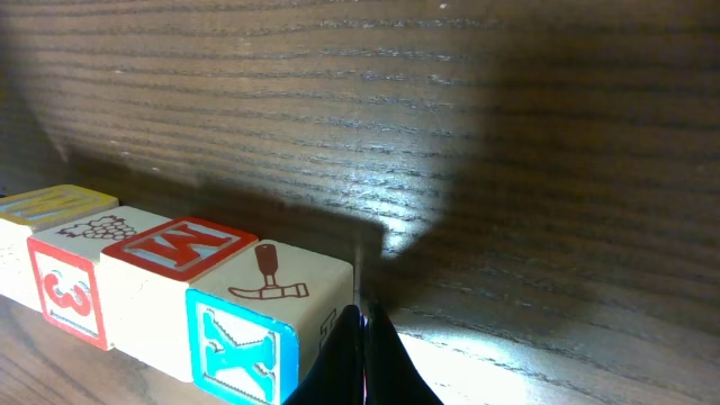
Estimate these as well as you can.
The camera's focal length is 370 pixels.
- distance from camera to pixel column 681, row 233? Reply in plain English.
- The range from the camera to pixel column 681, row 233 is 6.8 cm.
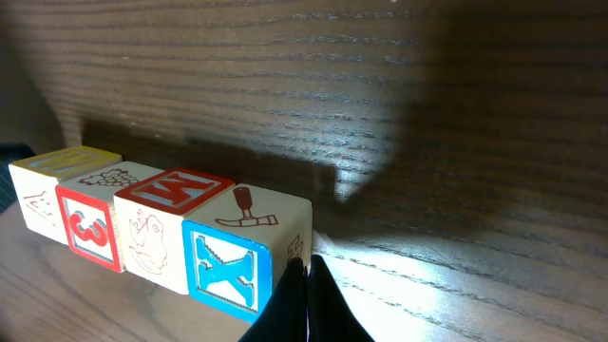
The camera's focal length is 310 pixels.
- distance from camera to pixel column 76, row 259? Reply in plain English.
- The range from the camera to pixel column 76, row 259 is 18.5 cm.
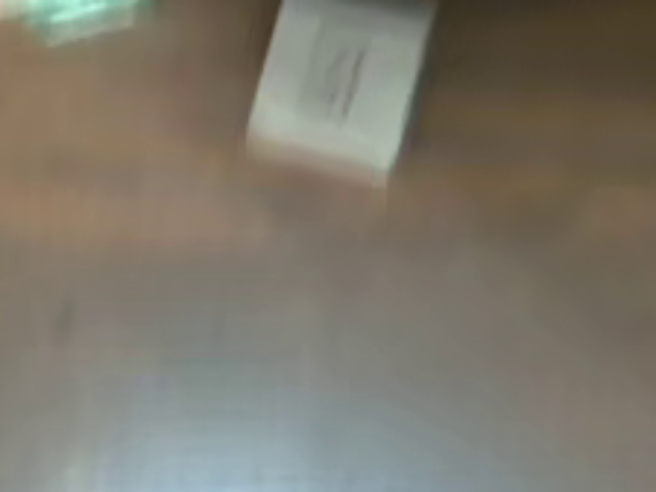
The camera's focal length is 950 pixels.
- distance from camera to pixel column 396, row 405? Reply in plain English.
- The range from the camera to pixel column 396, row 405 is 22.0 cm.
